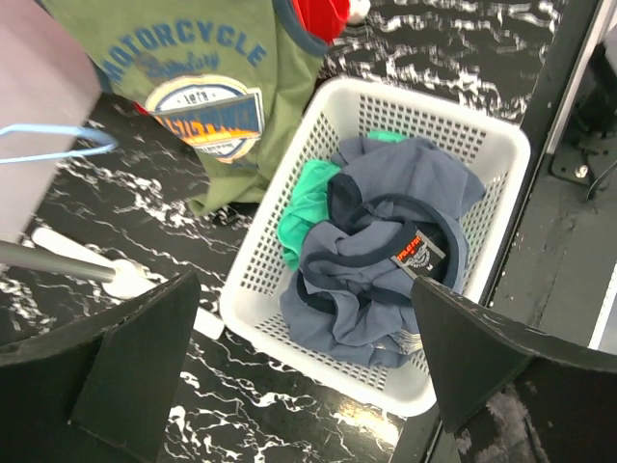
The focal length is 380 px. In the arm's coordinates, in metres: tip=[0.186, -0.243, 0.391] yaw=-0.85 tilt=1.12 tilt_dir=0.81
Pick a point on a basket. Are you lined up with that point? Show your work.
Basket: pixel (348, 108)
Spot straight below the gripper: (355, 314)
Offset right in the picture ≈ -0.005 m
Offset up in the picture ≈ 0.273 m
Picture right, in the arm's axes = (cos(yaw), sin(yaw)) = (cos(-0.85), sin(-0.85)) = (0.660, -0.751)
Picture up, in the arm's axes = (-sin(yaw), cos(yaw)) = (0.751, 0.660)
Move = offset right · picture right + offset up · picture up = -0.005 · (0.660, -0.751) + 0.273 · (0.751, 0.660) = (0.202, 0.184) m
Target = tip + move = (0.186, -0.243) + (0.202, 0.184) = (0.388, -0.059) m
Length of the move = √(0.202² + 0.184²) = 0.273 m
Lined up (within 0.02 m)? 0.273 ≥ 0.02, so no
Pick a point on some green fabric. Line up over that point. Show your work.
Green fabric: pixel (307, 207)
Spot straight below the gripper: (355, 314)
Offset right in the picture ≈ -0.060 m
Offset up in the picture ≈ 0.134 m
Picture right, in the arm's axes = (cos(yaw), sin(yaw)) = (cos(-0.85), sin(-0.85)) = (0.660, -0.751)
Picture up, in the arm's axes = (-sin(yaw), cos(yaw)) = (0.751, 0.660)
Move = offset right · picture right + offset up · picture up = -0.060 · (0.660, -0.751) + 0.134 · (0.751, 0.660) = (0.061, 0.134) m
Target = tip + move = (0.186, -0.243) + (0.061, 0.134) = (0.247, -0.109) m
Length of the move = √(0.061² + 0.134²) = 0.147 m
Lined up already (within 0.02 m)? 0.147 ≥ 0.02, so no
